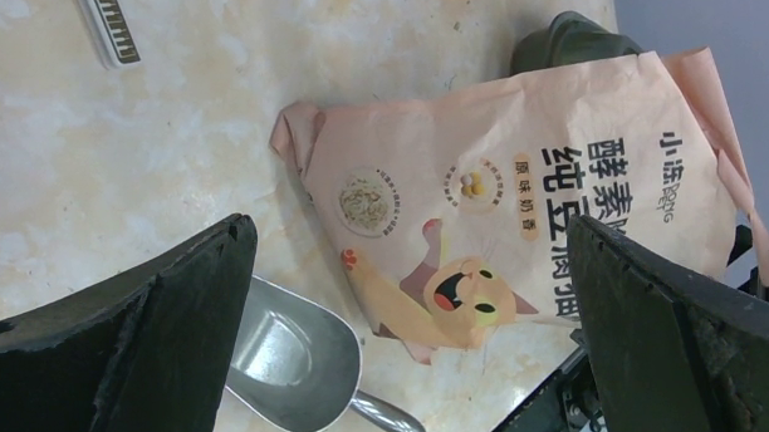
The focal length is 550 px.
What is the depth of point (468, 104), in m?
0.34
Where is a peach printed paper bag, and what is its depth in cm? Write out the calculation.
Location: (450, 178)
Edge pixels: (328, 233), (746, 173)
Size in the image = √((746 − 328)² + (233 − 173)²) = 422 px
True size ≈ 27.5 cm
Distance from the camera = focal length × true size / size in the image = 550 × 27.5 / 422 = 35.8 cm
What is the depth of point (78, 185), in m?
0.31
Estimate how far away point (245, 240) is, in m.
0.14
